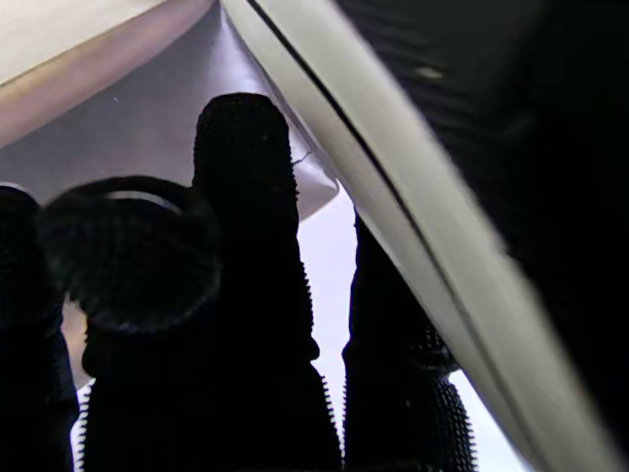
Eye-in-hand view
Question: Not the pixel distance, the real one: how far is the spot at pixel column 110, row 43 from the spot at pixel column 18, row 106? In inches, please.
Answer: 3.4 in

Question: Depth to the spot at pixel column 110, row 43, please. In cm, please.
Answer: 36.7 cm

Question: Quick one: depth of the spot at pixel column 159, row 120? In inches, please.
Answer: 15.6 in

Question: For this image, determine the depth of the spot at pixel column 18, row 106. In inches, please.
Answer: 13.3 in

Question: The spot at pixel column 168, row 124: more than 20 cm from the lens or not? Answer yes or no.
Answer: Yes

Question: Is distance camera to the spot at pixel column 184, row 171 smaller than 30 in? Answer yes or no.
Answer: Yes

